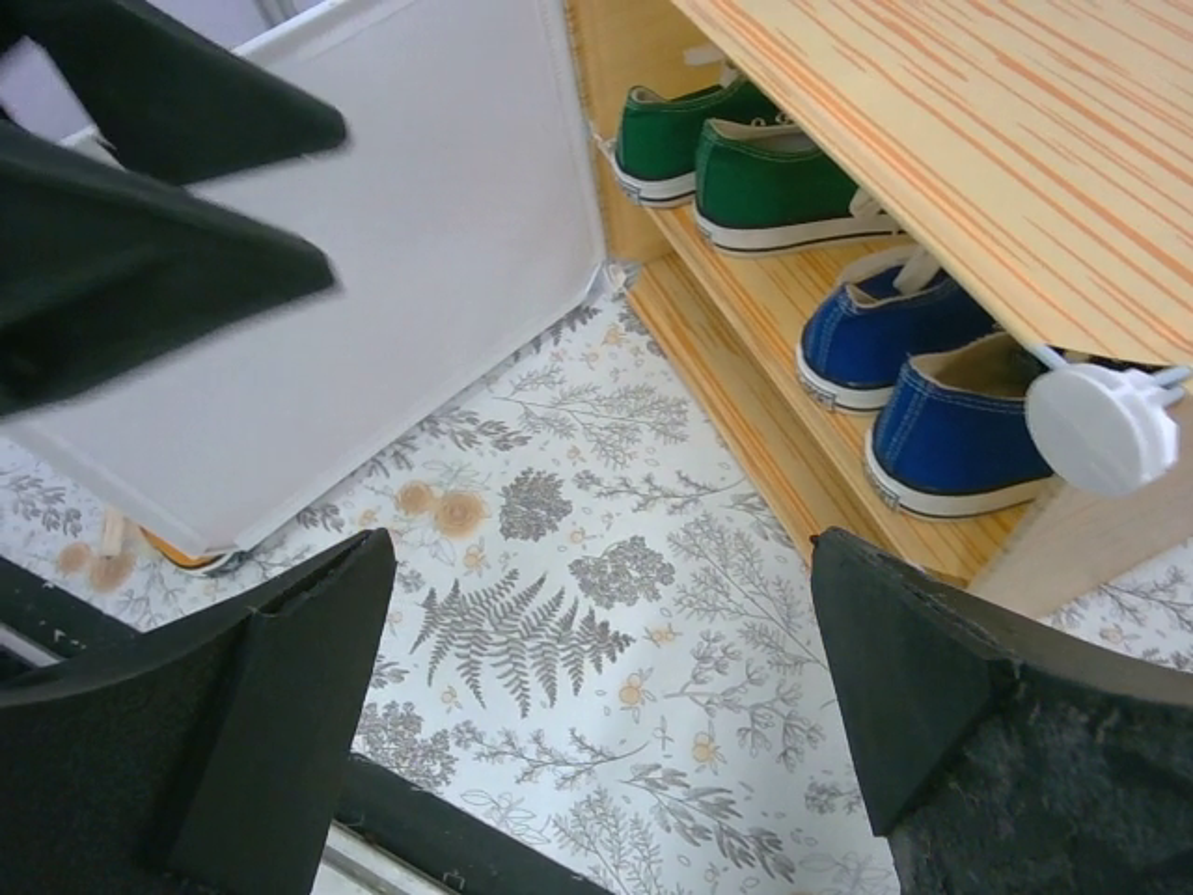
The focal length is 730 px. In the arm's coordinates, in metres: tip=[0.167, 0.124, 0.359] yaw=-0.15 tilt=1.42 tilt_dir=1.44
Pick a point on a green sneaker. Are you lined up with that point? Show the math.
Green sneaker: pixel (772, 194)
Spot straight below the gripper: (687, 779)
Offset right in the image ≈ 0.077 m
Offset up in the image ≈ 0.292 m
Image right, in the arm's axes = (cos(yaw), sin(yaw)) = (cos(-0.15), sin(-0.15)) = (0.989, -0.149)
Image up, in the arm's axes = (-sin(yaw), cos(yaw)) = (0.149, 0.989)
Move = offset right × image right + offset up × image up = 0.077 × (0.989, -0.149) + 0.292 × (0.149, 0.989) = (0.120, 0.277) m
Target = tip + move = (0.167, 0.124) + (0.120, 0.277) = (0.287, 0.401) m
Length of the move = √(0.120² + 0.277²) = 0.302 m
Lined up (within 0.02 m)? 0.302 ≥ 0.02, so no
